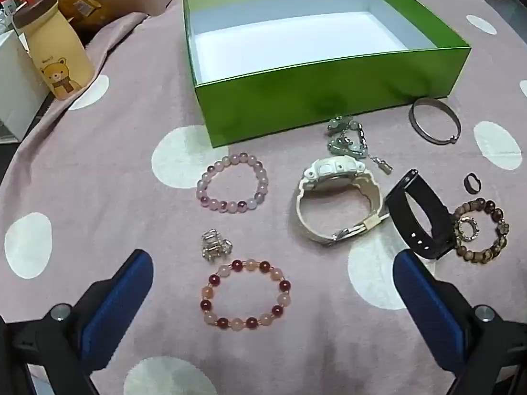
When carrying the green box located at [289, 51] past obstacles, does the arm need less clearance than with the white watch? no
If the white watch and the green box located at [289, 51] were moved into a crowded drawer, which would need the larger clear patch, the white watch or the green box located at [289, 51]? the green box
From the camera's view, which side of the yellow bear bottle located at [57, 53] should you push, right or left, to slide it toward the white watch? left
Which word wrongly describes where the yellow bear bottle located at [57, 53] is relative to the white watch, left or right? right
